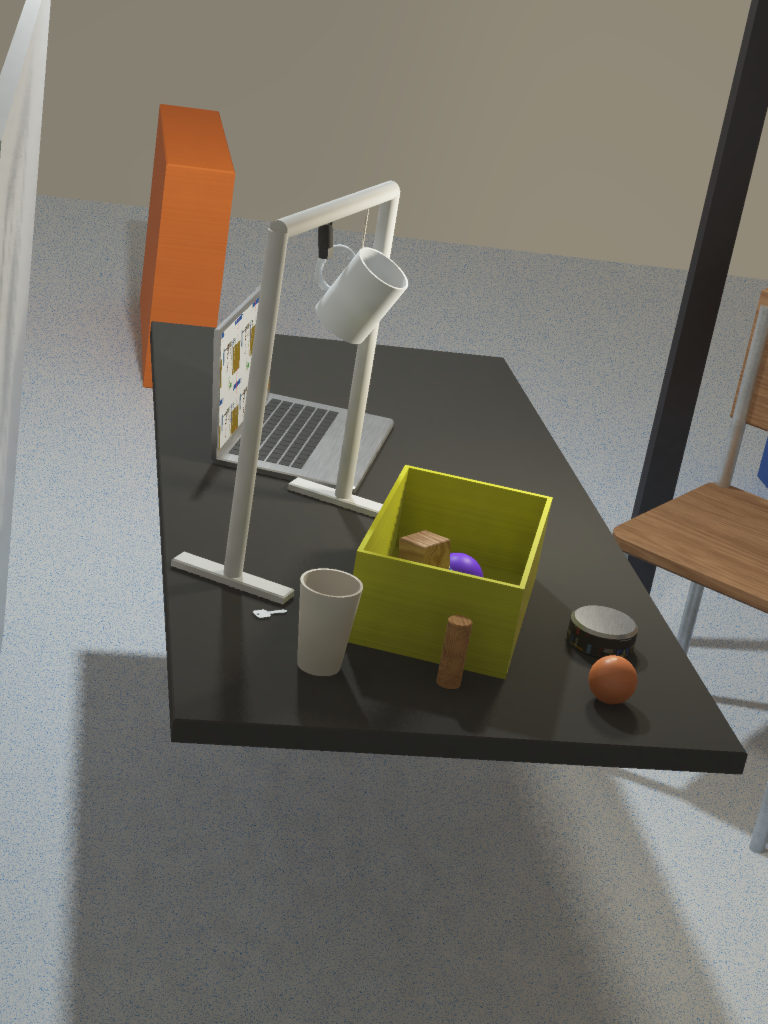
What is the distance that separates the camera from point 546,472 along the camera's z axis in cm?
265.1

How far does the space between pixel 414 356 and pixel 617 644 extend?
111.7 cm

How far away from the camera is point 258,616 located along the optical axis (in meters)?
2.051

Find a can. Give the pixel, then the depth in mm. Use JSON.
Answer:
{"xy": [602, 632], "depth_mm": 2084}

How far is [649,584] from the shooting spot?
11.703 ft

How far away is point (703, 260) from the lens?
3.283m

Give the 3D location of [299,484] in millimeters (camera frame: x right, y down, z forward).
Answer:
(-120, -39, 2422)

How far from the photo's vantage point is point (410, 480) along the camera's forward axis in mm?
2260

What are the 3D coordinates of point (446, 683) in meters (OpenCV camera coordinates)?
(0.072, 0.198, 1.961)

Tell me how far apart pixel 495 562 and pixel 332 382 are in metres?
0.710

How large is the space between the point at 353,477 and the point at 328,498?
4.7 centimetres

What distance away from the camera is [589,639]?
2087 mm

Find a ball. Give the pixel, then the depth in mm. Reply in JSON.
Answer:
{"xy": [612, 679], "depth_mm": 1960}

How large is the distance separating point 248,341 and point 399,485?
1.597 feet

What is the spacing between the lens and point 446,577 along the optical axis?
1976mm

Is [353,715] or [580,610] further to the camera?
[580,610]

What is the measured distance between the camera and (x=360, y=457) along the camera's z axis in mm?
2554

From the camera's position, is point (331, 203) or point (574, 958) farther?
point (574, 958)

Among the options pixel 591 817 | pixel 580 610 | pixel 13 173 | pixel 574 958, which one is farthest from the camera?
pixel 591 817
